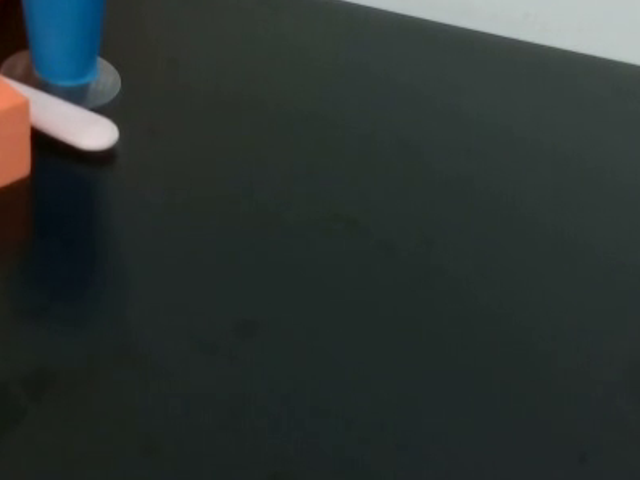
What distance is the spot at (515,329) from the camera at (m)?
0.368 m

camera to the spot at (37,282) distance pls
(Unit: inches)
13.4 in

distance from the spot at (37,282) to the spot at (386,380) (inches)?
4.9 in

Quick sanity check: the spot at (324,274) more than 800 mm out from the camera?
No

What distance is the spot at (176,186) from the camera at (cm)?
39.6 cm

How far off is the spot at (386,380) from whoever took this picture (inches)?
13.2 in

